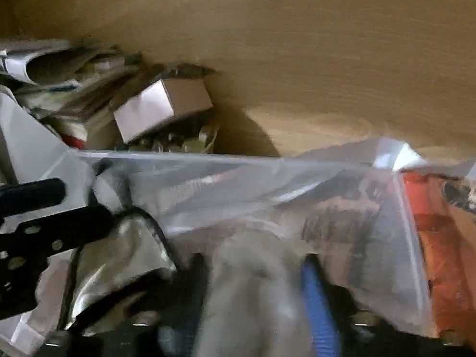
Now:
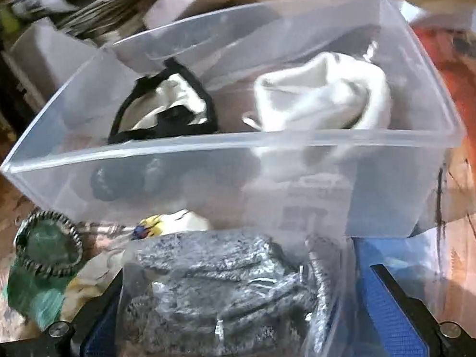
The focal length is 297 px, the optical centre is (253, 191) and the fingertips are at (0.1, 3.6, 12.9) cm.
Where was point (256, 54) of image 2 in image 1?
[233, 192]
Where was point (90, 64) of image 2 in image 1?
[51, 173]
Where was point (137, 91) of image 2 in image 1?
[96, 230]
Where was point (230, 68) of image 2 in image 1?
[202, 204]
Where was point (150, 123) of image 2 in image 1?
[109, 283]
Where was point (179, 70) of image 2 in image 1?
[142, 215]
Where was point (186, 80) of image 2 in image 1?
[150, 227]
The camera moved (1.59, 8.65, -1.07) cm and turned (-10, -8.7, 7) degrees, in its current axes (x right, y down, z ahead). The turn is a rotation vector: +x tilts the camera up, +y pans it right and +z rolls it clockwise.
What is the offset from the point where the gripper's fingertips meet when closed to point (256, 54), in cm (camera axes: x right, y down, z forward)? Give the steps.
Match in image 1: (233, 192)
Lens distortion: too large to triangulate
Depth by eye ≈ 26.1 cm
Right of the camera ≈ 0.2 cm
Down from the camera ≈ -13.0 cm
From the fingertips = (right, down, depth) - fingertips = (0.2, -13.0, 26.1) - (0.1, 3.6, 12.9) = (0.1, -16.6, 13.2) cm
Between the fingers? no
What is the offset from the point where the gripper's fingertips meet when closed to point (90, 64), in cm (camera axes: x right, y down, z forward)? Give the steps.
Match in image 1: (51, 173)
Lens distortion: too large to triangulate
Depth by eye ≈ 22.3 cm
Right of the camera ≈ -14.9 cm
Down from the camera ≈ -11.5 cm
From the fingertips = (right, down, depth) - fingertips = (-14.9, -11.5, 22.3) - (0.1, 3.6, 12.9) = (-15.0, -15.1, 9.4) cm
Between the fingers? no
